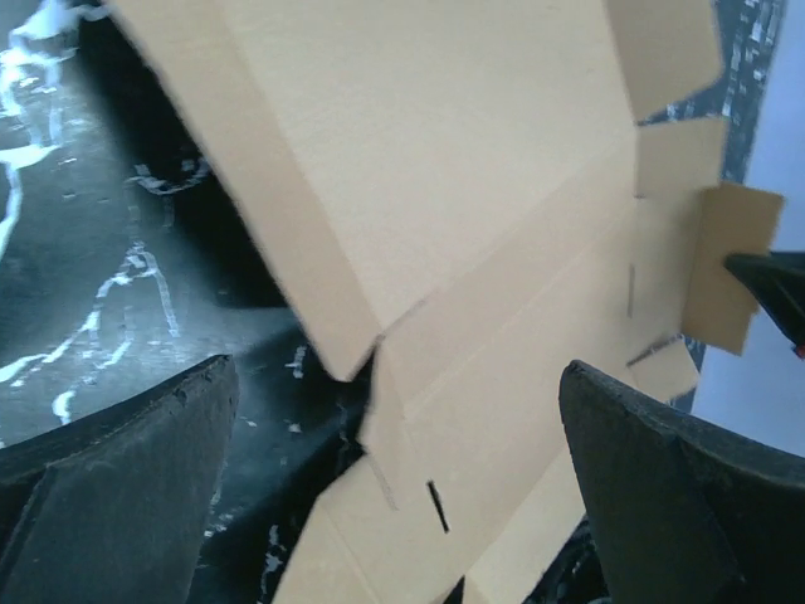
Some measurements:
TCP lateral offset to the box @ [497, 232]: right by 6 cm
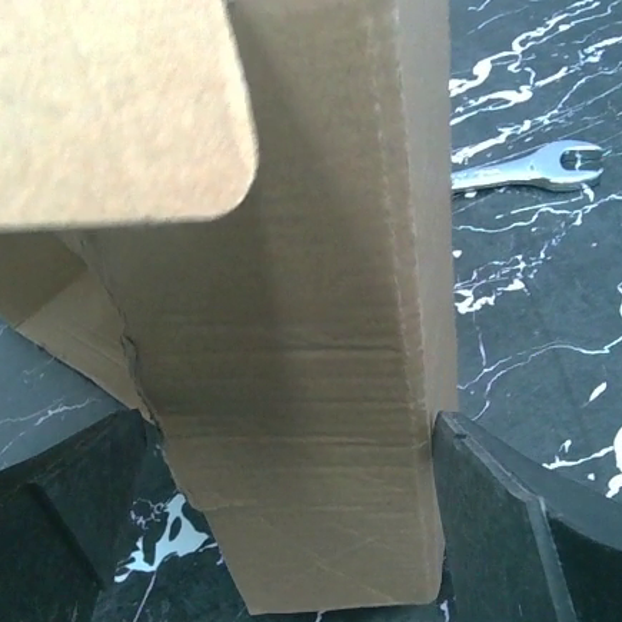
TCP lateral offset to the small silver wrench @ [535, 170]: right by 13 cm
